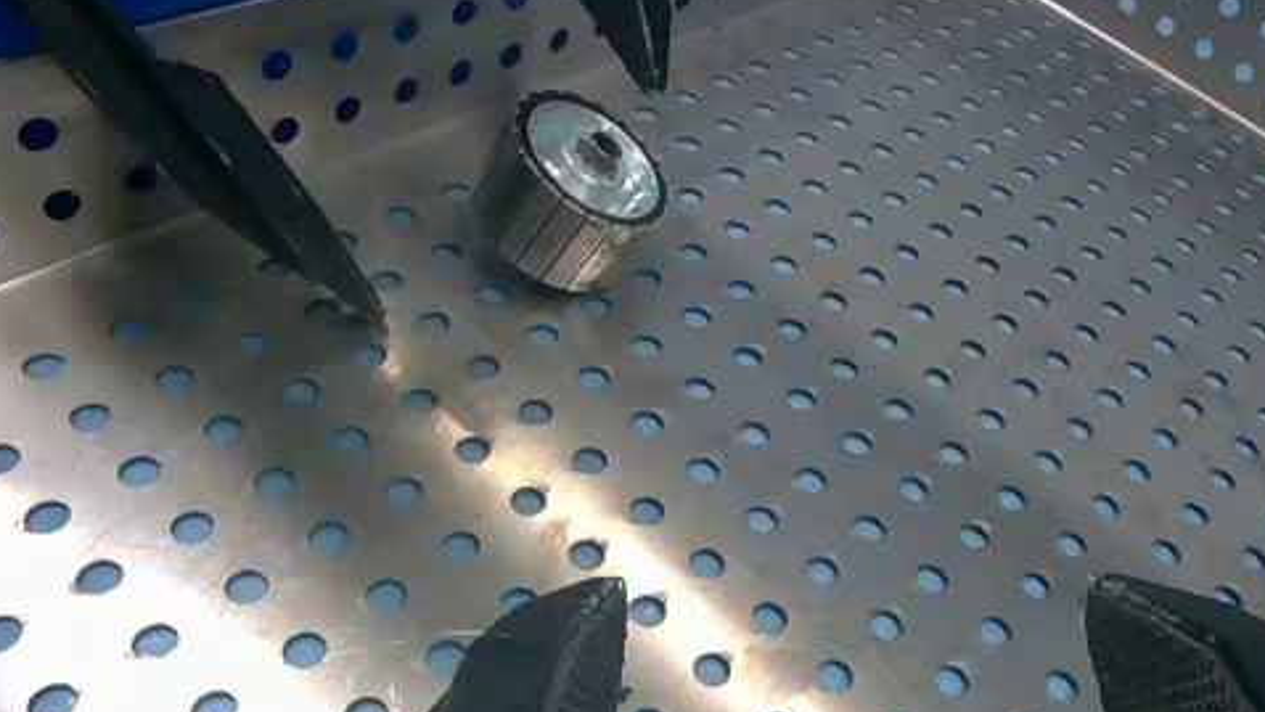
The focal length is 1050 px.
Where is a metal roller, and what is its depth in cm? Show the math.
Pixel: (570, 189)
Edges: (496, 142), (631, 242)
Size in the image = sqrt((631 - 496)^2 + (242 - 142)^2) = 168 px
Physical size: about 3.5 cm
Distance = focal length * physical size / size in the image = 1050 * 3.5 / 168 = 21.9 cm
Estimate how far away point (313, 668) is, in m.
0.173
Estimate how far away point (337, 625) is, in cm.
17.9
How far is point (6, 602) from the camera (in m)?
0.166
